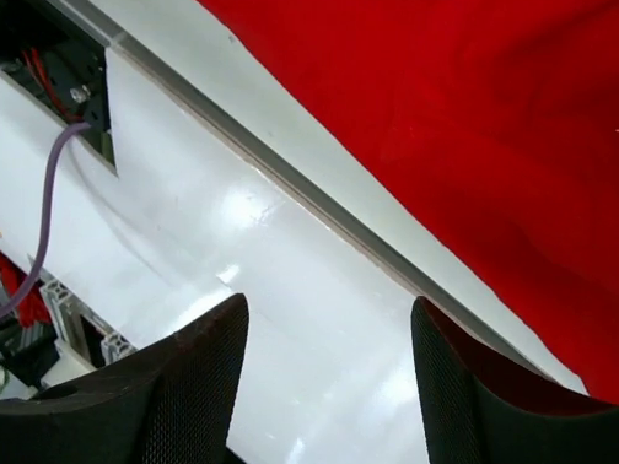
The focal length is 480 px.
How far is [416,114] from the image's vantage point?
0.194 metres

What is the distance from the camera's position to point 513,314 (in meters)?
0.238

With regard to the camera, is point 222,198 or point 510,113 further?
point 222,198

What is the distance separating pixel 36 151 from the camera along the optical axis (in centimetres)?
46.2

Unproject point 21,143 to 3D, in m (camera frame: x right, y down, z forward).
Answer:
(-0.268, -0.083, 0.471)

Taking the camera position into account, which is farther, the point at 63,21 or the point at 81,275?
the point at 81,275

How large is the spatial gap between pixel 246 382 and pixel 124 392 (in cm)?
45.5

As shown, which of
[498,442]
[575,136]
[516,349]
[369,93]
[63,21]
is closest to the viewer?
[498,442]

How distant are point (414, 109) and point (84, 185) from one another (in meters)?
0.351

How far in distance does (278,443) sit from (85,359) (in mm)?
370

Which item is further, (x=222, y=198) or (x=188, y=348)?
(x=222, y=198)

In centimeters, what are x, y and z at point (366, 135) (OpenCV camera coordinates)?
(2.6, -4.4, 22.0)

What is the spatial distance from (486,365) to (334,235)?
0.190m

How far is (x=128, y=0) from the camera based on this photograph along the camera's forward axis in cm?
27.1

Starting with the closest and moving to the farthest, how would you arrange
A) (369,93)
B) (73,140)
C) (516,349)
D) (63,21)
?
1. (369,93)
2. (516,349)
3. (63,21)
4. (73,140)

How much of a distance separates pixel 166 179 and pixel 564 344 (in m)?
0.273

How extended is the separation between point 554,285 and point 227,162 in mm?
193

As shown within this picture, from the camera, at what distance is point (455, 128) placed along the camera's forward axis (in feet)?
0.610

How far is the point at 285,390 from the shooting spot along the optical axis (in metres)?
0.461

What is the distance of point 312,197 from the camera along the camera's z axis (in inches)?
10.80

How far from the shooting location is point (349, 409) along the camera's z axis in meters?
0.403

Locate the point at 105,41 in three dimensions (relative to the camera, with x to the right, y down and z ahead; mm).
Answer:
(-122, -115, 301)

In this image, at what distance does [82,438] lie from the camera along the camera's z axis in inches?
2.35
